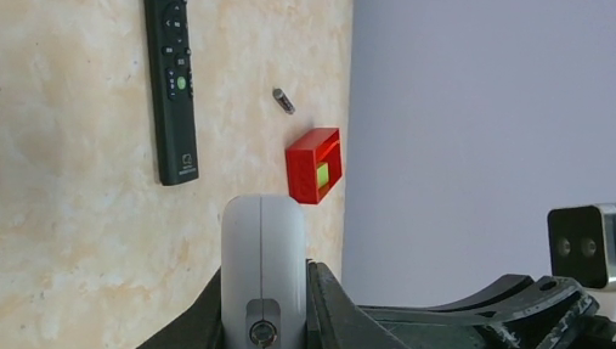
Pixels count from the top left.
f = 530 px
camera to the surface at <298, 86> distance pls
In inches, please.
24.3 in
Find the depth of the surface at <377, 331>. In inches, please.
4.2 in
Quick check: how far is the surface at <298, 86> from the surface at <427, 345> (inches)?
17.2 in
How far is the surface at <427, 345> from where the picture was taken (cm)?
22.2 cm
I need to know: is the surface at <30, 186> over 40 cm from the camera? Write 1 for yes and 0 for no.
0
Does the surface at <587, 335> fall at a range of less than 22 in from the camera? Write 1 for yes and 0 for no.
1
